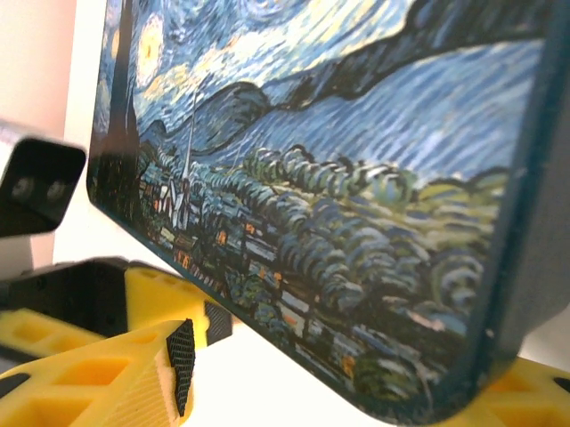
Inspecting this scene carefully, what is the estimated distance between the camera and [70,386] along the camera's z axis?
2.40 inches

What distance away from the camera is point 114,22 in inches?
5.60

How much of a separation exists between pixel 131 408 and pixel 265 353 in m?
0.122

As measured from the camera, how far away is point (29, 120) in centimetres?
60.2

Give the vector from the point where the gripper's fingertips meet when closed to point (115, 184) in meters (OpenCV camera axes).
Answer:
(-0.067, -0.045, 0.042)

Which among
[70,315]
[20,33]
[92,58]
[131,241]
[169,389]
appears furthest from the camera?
[20,33]

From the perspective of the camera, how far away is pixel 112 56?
0.465ft

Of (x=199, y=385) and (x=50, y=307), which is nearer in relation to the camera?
(x=50, y=307)

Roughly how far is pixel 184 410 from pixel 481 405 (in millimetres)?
71

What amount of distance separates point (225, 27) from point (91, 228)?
41.3 cm

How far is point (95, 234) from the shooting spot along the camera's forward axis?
1.343ft

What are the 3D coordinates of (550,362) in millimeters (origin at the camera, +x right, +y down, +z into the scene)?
(71, 40, 92)

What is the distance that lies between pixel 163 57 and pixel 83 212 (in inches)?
16.65

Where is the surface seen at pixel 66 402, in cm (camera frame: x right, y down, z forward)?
(-3.7, 3.2, 5.9)

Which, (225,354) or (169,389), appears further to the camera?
(225,354)

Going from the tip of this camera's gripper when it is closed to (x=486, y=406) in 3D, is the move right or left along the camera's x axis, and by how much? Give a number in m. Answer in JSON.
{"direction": "right", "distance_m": 0.032}

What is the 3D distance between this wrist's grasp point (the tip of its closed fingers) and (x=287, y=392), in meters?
0.086

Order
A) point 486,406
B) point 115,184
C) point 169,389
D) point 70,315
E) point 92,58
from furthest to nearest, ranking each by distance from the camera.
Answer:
point 92,58 > point 70,315 > point 115,184 > point 169,389 > point 486,406

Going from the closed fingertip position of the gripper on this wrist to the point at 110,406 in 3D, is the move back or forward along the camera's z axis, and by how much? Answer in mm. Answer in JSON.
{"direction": "back", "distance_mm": 39}

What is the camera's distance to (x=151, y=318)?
16.5 centimetres

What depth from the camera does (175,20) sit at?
0.103 m

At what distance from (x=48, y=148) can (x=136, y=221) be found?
0.055 m

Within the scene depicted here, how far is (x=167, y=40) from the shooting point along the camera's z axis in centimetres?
10.6

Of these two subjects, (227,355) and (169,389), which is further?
(227,355)

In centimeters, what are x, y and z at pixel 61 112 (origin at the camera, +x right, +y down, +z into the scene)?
(-40.4, -18.4, 62.9)

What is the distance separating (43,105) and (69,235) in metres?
0.266

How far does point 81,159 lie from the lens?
0.160 meters
